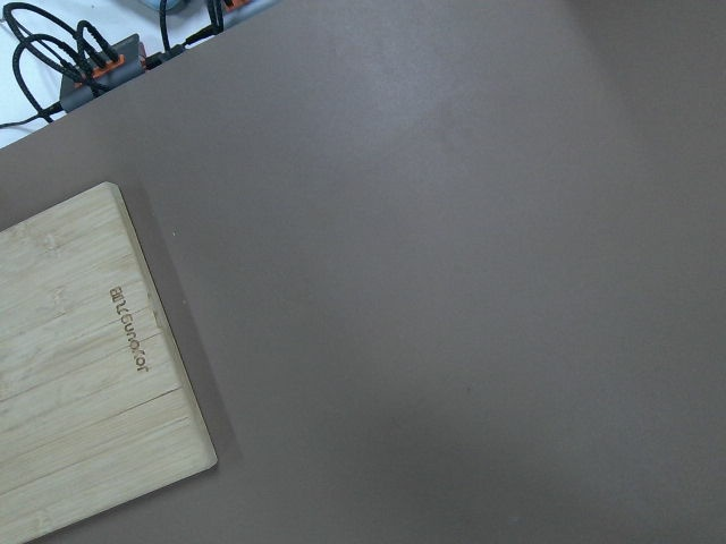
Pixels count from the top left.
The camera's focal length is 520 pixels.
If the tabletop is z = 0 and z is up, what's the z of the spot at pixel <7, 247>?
Relative to the tabletop, the height of the spot at pixel <7, 247> is 1.6 cm.
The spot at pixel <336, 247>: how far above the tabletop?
Relative to the tabletop, the height of the spot at pixel <336, 247> is 0.0 cm.
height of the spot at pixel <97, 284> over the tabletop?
Measured up from the tabletop, the spot at pixel <97, 284> is at 1.7 cm.
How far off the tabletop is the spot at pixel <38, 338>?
Relative to the tabletop, the height of the spot at pixel <38, 338> is 1.7 cm.
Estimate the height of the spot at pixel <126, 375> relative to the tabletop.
The spot at pixel <126, 375> is 1.7 cm above the tabletop.
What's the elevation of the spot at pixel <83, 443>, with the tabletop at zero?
The spot at pixel <83, 443> is 1.7 cm above the tabletop.
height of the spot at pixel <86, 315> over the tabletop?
Relative to the tabletop, the height of the spot at pixel <86, 315> is 1.7 cm.
